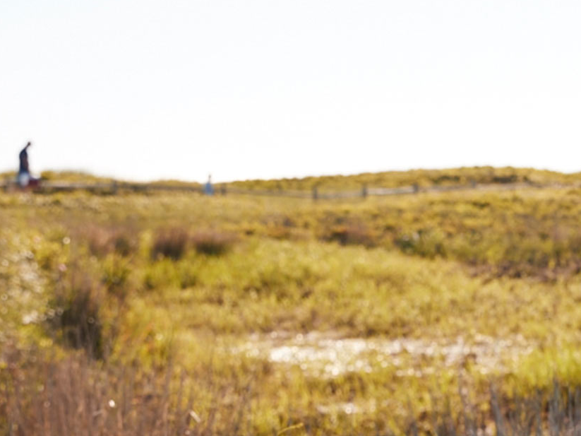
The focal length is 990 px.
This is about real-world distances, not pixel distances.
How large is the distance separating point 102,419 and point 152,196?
75.5 ft

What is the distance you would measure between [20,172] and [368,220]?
908 centimetres

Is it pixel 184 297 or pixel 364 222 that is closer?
pixel 184 297

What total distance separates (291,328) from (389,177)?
90.4ft

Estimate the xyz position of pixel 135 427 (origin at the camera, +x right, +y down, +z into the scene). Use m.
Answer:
(-0.63, 0.87, 4.32)

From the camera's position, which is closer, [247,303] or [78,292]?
[78,292]

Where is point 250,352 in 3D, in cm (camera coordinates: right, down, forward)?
(-34, 118, 887)

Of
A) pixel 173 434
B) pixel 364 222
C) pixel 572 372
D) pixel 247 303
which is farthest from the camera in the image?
pixel 364 222

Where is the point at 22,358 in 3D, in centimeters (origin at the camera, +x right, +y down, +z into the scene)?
(-153, 81, 610)

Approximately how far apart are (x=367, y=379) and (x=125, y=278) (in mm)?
4952

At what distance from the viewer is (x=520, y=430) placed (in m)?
3.48

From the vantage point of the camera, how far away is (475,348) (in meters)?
8.92

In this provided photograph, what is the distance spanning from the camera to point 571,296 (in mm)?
11743

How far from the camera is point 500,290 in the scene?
473 inches

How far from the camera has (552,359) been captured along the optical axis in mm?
7063

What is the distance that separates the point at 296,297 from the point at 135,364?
4.24 metres

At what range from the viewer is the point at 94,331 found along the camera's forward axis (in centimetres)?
900

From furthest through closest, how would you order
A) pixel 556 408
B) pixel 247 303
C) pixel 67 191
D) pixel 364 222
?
pixel 67 191, pixel 364 222, pixel 247 303, pixel 556 408

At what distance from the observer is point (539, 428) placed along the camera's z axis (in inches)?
144

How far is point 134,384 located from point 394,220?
1606 centimetres

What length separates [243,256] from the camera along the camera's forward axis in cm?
1450

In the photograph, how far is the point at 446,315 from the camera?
10591mm

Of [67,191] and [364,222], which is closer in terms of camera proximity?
[364,222]
